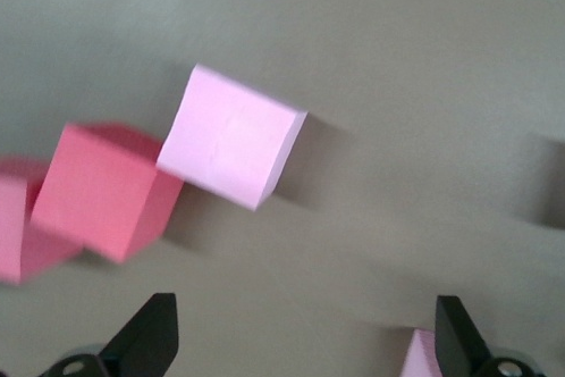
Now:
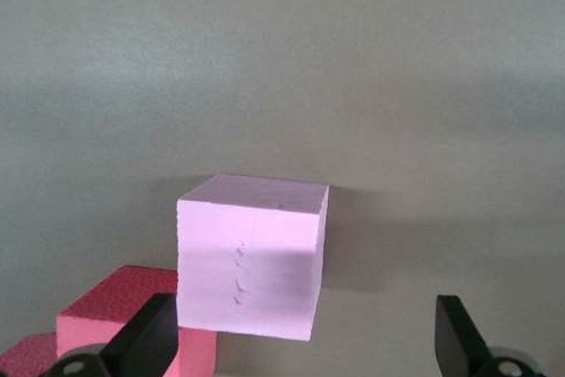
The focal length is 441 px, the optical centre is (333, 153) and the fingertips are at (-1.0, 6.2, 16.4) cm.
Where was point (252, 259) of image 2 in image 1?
[234, 132]
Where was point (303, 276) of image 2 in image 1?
[267, 158]
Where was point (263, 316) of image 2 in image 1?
[226, 177]
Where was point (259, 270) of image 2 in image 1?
[236, 142]
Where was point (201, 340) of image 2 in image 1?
[169, 186]
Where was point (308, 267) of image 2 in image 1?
[273, 152]
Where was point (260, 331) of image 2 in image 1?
[219, 187]
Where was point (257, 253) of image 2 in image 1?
[239, 129]
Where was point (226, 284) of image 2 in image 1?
[207, 144]
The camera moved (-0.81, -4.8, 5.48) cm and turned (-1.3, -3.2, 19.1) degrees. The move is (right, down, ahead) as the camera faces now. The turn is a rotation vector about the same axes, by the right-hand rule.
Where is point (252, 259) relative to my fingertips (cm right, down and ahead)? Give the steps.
Same point in image 1: (234, 132)
Lens distortion: small
Corrected for the turn = (234, 132) rotated by (1.3, 3.2, -19.1) degrees = (256, 152)
Shift in y = 152 - 259 = -107 px
Pixels from centre = 152 - 153 = -1 px
Depth = (focal length * move down - pixels from centre * move ahead) / shift = (441 * (-4.8) - (-1) * 5.48) / (-107) = (-2116.8 - (-5.48)) / (-107) = -2111.32 / (-107) = 19.7 cm
Right of the camera = (x - centre x) * depth / focal length = (252 - 333) * 19.7 / 441 = -3.6 cm
Down from the camera = (y - centre y) * depth / focal length = (259 - 153) * 19.7 / 441 = 4.7 cm
From the fingertips = (right, down, depth) - fingertips = (-3.6, 4.7, 19.7) - (-1.0, 6.2, 16.4) = (-2.6, -1.5, 3.3) cm
Would the fingertips close on that exact spot? no
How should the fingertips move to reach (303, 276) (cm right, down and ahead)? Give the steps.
Same point in image 1: (267, 158)
Lens distortion: small
Corrected for the turn = (267, 158) rotated by (1.3, 3.2, -19.1) degrees = (295, 165)
Shift in y = 165 - 276 = -111 px
Pixels from centre = 165 - 153 = 12 px
Depth = (focal length * move down - pixels from centre * move ahead) / shift = (441 * (-4.8) - 12 * 5.48) / (-111) = (-2116.8 - 65.76) / (-111) = -2182.56 / (-111) = 19.7 cm
Right of the camera = (x - centre x) * depth / focal length = (303 - 333) * 19.7 / 441 = -1.3 cm
Down from the camera = (y - centre y) * depth / focal length = (276 - 153) * 19.7 / 441 = 5.5 cm
From the fingertips = (right, down, depth) - fingertips = (-1.3, 5.5, 19.7) - (-1.0, 6.2, 16.4) = (-0.3, -0.7, 3.3) cm
Would the fingertips close on that exact spot? no
